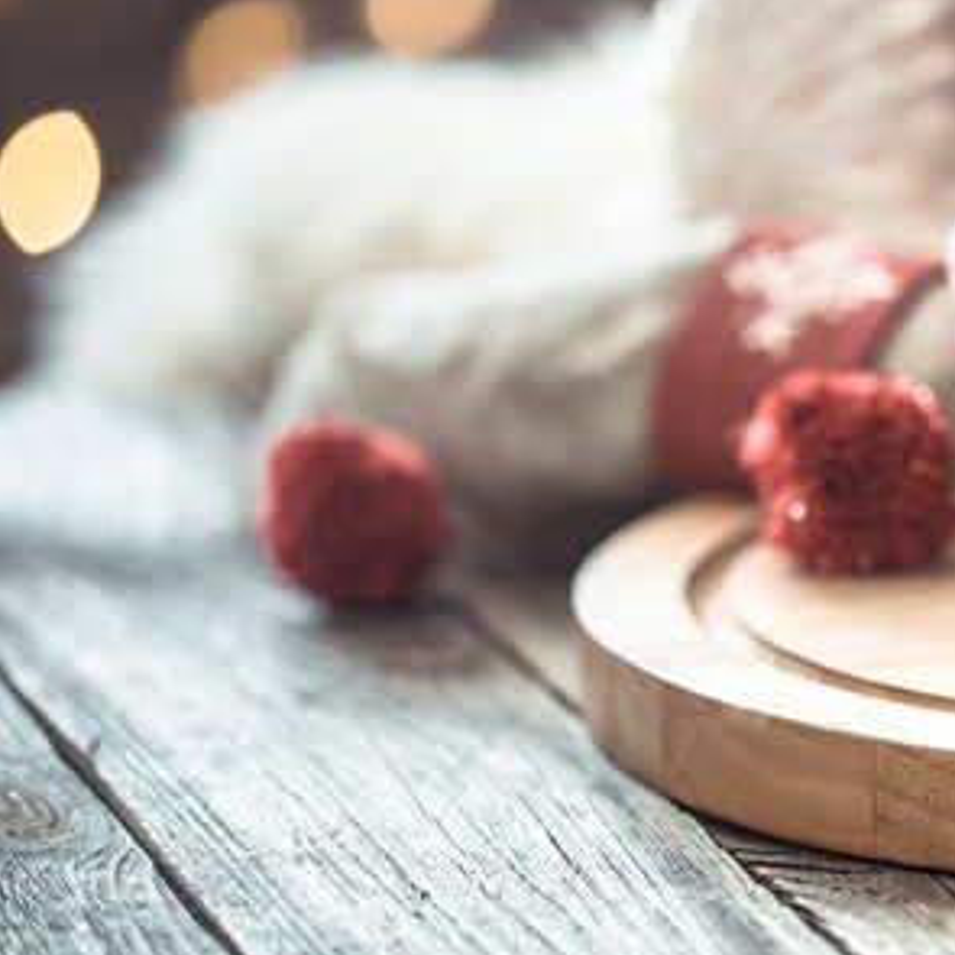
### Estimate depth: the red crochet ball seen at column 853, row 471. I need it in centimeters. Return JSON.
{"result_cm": 77.0}

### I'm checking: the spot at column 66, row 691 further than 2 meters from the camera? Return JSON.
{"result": false}

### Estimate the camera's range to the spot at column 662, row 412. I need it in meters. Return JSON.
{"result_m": 0.831}

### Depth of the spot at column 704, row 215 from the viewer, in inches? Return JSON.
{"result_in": 34.8}

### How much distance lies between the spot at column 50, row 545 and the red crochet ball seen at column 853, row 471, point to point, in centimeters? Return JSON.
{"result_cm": 19.8}

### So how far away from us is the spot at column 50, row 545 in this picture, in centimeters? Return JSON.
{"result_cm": 88.1}

